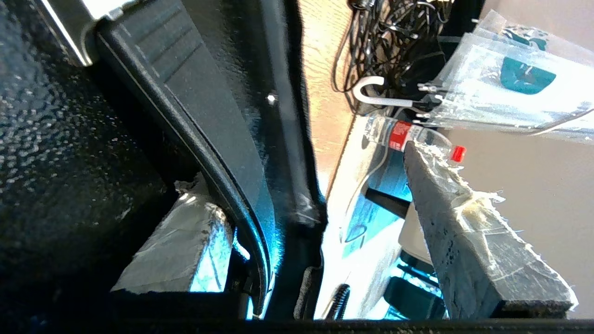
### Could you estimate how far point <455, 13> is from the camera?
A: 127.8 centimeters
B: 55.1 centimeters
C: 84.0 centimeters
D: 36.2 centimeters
B: 55.1 centimeters

